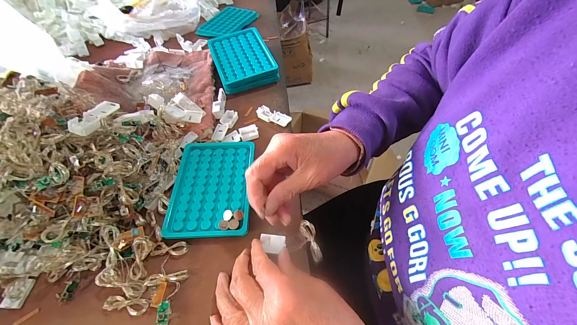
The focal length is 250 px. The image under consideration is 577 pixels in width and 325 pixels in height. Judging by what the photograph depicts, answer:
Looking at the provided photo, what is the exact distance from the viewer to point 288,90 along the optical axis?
1.54 meters

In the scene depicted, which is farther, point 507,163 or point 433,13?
point 433,13

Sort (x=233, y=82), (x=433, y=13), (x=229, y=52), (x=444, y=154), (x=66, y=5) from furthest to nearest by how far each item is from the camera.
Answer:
1. (x=433, y=13)
2. (x=66, y=5)
3. (x=229, y=52)
4. (x=233, y=82)
5. (x=444, y=154)

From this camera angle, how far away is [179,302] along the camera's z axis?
246mm

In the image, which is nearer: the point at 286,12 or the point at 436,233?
the point at 436,233

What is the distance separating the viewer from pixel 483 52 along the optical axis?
0.20 meters

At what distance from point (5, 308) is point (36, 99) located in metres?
0.21

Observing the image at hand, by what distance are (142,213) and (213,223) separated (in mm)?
90

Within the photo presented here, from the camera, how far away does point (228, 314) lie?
20.9 cm

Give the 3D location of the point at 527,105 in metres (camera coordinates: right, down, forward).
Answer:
(0.150, -0.035, 0.157)

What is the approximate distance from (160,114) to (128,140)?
2.70 inches

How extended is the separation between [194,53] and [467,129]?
18.67 inches

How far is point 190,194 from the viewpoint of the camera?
0.31 meters

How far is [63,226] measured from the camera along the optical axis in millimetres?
259

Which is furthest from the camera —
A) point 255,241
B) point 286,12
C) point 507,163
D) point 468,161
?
point 286,12

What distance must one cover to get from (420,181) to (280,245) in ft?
0.50

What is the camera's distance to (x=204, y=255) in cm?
27.2

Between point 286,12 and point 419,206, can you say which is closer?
point 419,206

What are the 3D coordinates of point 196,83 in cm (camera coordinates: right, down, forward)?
(-15.8, -13.6, 42.9)

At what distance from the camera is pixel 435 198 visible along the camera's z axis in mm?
212

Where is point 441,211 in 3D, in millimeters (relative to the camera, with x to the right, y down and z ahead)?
(125, 40, 204)

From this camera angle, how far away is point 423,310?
0.20m

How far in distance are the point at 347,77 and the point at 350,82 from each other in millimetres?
48
